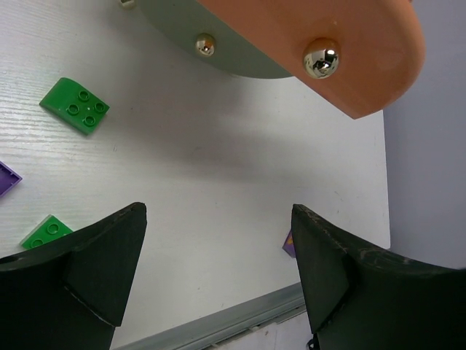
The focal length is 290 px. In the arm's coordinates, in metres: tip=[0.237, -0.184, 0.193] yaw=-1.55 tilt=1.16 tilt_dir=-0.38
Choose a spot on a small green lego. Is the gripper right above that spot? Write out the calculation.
Small green lego: at (71, 102)
Going straight down, the gripper lands at: (104, 211)
Error right in the image ≈ -0.041 m
Error up in the image ≈ 0.096 m
Image right, in the arm's axes = (cos(yaw), sin(yaw)) = (cos(-1.55), sin(-1.55)) = (0.021, -1.000)
Image up, in the arm's axes = (-sin(yaw), cos(yaw)) = (1.000, 0.021)
Move = error right × image right + error up × image up = -0.041 × (0.021, -1.000) + 0.096 × (1.000, 0.021) = (0.095, 0.043) m
New position = tip + move = (0.237, -0.184) + (0.095, 0.043) = (0.332, -0.141) m
Distance to move = √(0.095² + 0.043²) = 0.104 m
Lined up (within 0.02 m)? 0.104 ≥ 0.02, so no
